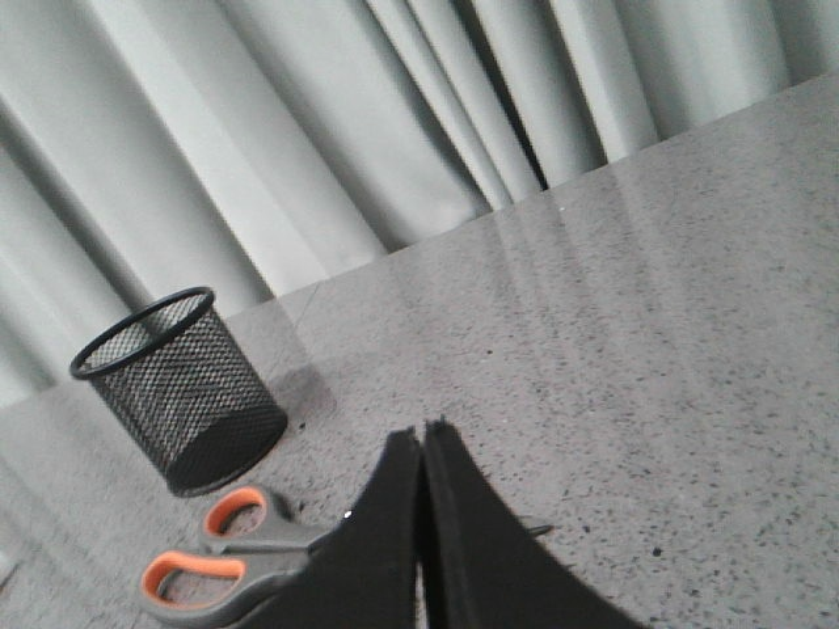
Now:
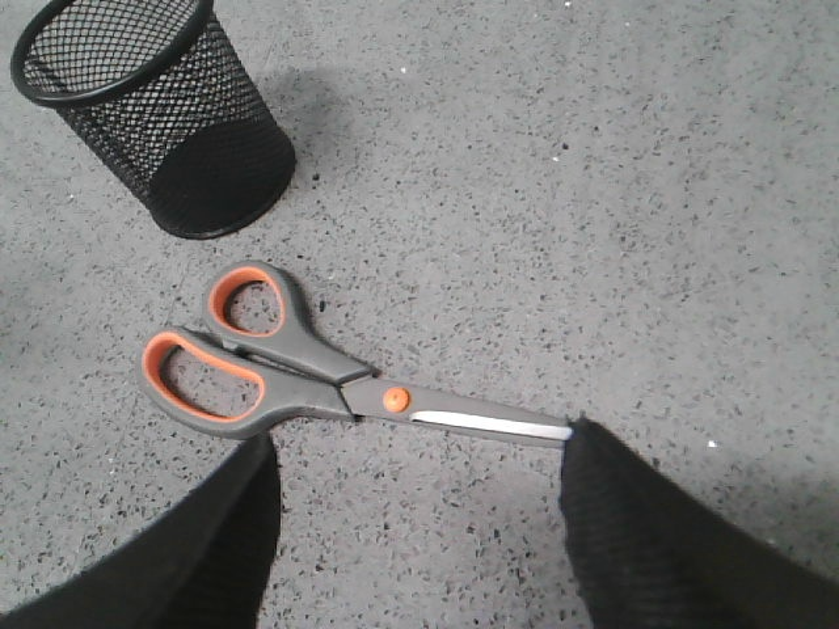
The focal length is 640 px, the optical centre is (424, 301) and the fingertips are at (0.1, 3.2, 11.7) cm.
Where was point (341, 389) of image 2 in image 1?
[310, 552]
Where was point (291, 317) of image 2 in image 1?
[271, 512]
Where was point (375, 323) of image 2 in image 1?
[345, 504]
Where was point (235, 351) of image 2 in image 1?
[221, 553]
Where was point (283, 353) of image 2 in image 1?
[262, 540]
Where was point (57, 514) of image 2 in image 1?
out of view
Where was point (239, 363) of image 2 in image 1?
[222, 558]
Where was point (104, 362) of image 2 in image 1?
[109, 604]
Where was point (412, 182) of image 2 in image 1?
[376, 406]
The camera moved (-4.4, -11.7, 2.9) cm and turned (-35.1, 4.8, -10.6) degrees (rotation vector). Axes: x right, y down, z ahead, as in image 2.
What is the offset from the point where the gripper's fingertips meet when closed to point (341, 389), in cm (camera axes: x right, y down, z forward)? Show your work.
Same point in image 1: (310, 552)
Lens distortion: small
Without the rotation = (310, 552) rotated by (35.1, -4.8, 10.6) degrees = (250, 118)
Shift in y = 118 - 389 = -271 px
Pixels from centre = 118 - 301 = -183 px
Depth = (focal length * move down - pixels from centre * move ahead) / shift = (640 * (-11.7) - (-183) * 2.9) / (-271) = (-7488 - (-530.7)) / (-271) = -6957.3 / (-271) = 25.7 cm
Right of the camera = (x - centre x) * depth / focal length = (341 - 424) * 25.7 / 640 = -3.3 cm
Down from the camera = (y - centre y) * depth / focal length = (389 - 301) * 25.7 / 640 = 3.5 cm
Offset = (right, down, depth) - fingertips = (-3.3, 3.5, 25.7) - (0.1, 3.2, 11.7) = (-3.4, 0.3, 14.0) cm
Would closing now pinch that exact spot? no
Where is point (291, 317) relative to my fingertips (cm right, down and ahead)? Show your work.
Same point in image 1: (271, 512)
Lens distortion: small
Without the rotation = (271, 512) rotated by (35.1, -4.8, 10.6) degrees = (211, 70)
Shift in y = 70 - 317 = -247 px
Pixels from centre = 70 - 301 = -231 px
Depth = (focal length * move down - pixels from centre * move ahead) / shift = (640 * (-11.7) - (-231) * 2.9) / (-247) = (-7488 - (-669.9)) / (-247) = -6818.1 / (-247) = 27.6 cm
Right of the camera = (x - centre x) * depth / focal length = (291 - 424) * 27.6 / 640 = -5.7 cm
Down from the camera = (y - centre y) * depth / focal length = (317 - 301) * 27.6 / 640 = 0.7 cm
Offset = (right, down, depth) - fingertips = (-5.7, 0.7, 27.6) - (0.1, 3.2, 11.7) = (-5.8, -2.5, 15.9) cm
Would closing now pinch that exact spot? no
